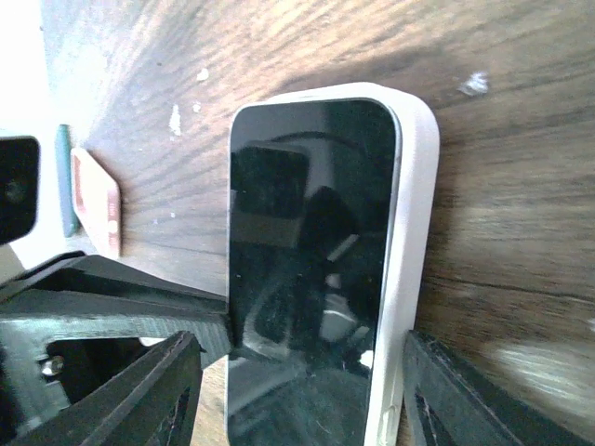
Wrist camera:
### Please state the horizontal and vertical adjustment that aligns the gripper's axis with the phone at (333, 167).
Right 0.8 cm / up 4.4 cm

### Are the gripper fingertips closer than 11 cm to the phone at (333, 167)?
Yes

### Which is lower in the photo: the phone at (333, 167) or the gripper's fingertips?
The gripper's fingertips

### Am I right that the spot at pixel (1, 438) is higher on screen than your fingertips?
No

